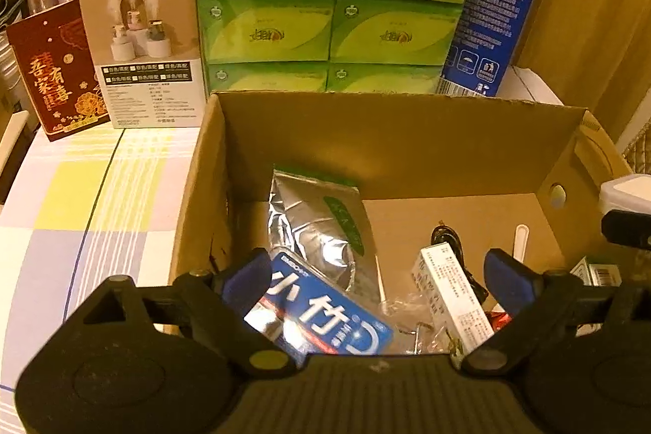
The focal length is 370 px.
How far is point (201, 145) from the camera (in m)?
0.208
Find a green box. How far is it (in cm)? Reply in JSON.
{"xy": [243, 27], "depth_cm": 32.5}
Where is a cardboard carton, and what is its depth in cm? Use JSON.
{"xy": [479, 166], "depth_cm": 35.0}
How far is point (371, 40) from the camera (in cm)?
37.0
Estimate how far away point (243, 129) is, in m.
0.272
